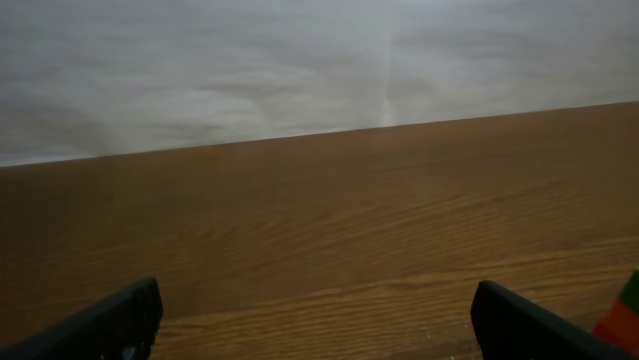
Prompt: What's the along-axis gap between the gripper tips and the orange-red cube at <615, 331>? Round it. Say it as you would aloud.
Response: Nine centimetres.

Prompt: Lateral offset direction of the orange-red cube at <615, 331> relative to the TCP: left or right?
Response: Right.

